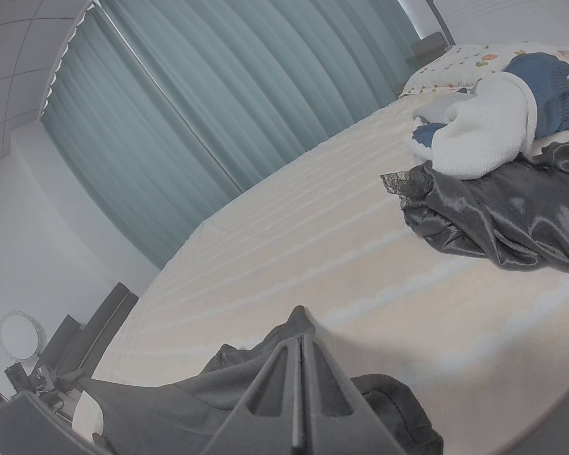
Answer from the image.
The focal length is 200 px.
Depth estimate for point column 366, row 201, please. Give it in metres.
Approx. 0.318 m

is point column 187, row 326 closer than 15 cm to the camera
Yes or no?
No

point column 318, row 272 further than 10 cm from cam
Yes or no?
Yes

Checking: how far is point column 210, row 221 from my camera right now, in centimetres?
Approx. 127.6 cm

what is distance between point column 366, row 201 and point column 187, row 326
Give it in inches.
Approx. 16.6 in

